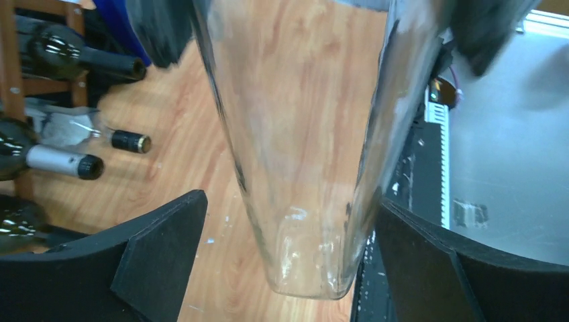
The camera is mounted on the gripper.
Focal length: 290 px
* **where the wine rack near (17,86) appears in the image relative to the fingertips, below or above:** above
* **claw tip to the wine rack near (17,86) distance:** 40.8 centimetres
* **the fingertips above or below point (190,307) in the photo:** above
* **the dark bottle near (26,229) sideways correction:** left: 31.8 centimetres
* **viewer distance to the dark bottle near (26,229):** 34.5 centimetres
